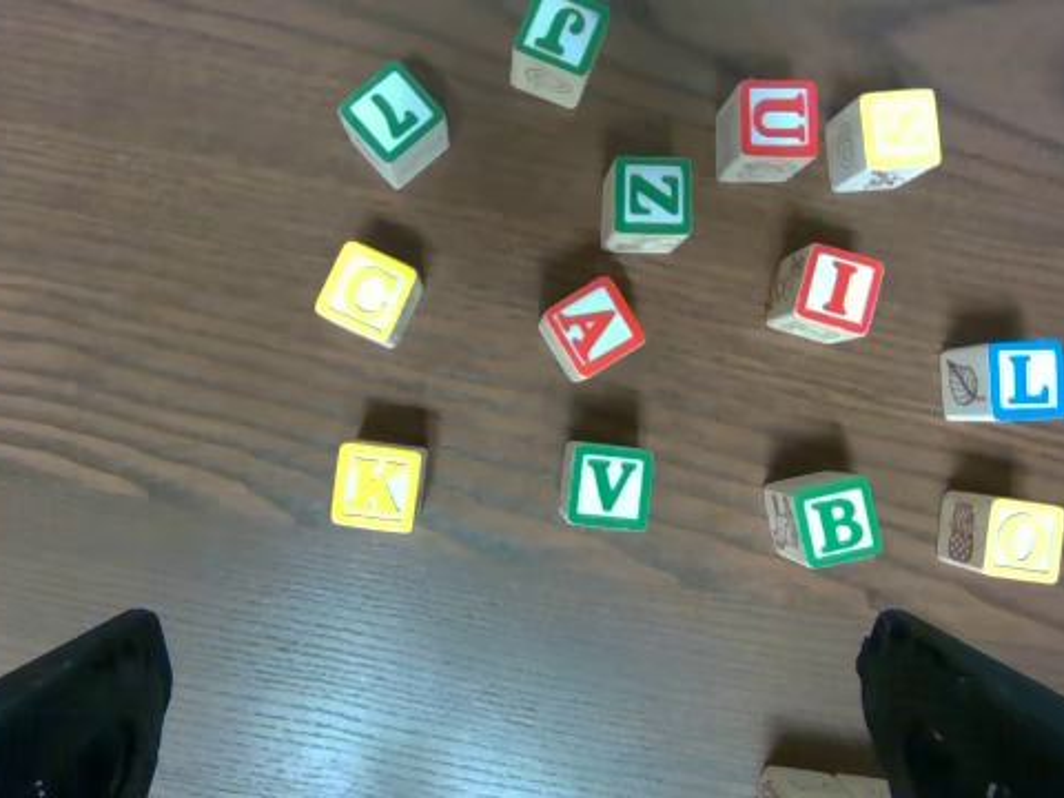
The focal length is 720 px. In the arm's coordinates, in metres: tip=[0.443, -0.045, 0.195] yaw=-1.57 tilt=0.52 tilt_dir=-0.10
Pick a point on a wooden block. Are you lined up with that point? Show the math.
Wooden block: pixel (825, 291)
Going straight down, the gripper lands at: (476, 512)
Gap right in the image ~ 0.131 m
Gap up in the image ~ 0.086 m
Image right, in the arm's axes = (cos(yaw), sin(yaw)) = (cos(-1.57), sin(-1.57)) = (0.001, -1.000)
Image up, in the arm's axes = (-sin(yaw), cos(yaw)) = (1.000, 0.001)
Move = gap right * image right + gap up * image up = 0.131 * (0.001, -1.000) + 0.086 * (1.000, 0.001) = (0.086, -0.131) m
Target = tip + move = (0.443, -0.045) + (0.086, -0.131) = (0.529, -0.176) m
Distance to move = sqrt(0.086**2 + (-0.131)**2) = 0.157 m
Lined up (within 0.02 m)? 0.157 >= 0.02, so no
